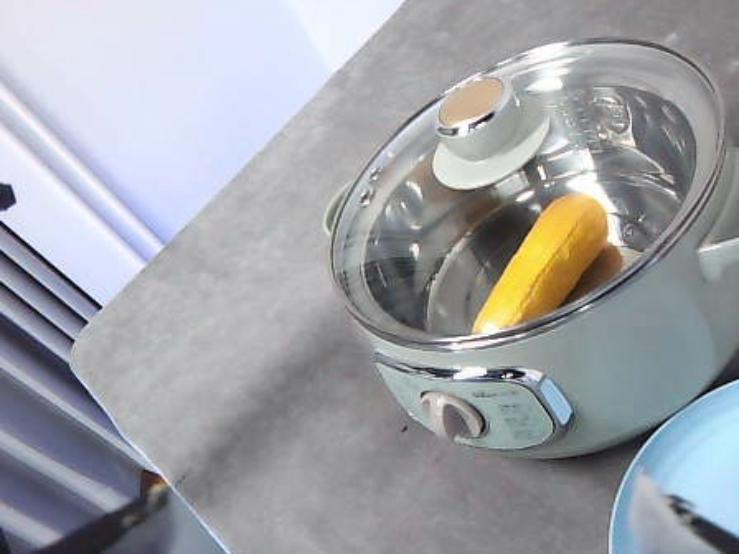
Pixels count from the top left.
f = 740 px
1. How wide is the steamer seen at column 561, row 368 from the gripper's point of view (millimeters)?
244
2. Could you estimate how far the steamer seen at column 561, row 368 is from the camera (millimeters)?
382
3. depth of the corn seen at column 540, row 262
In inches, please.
17.9
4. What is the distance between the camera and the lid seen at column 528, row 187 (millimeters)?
523
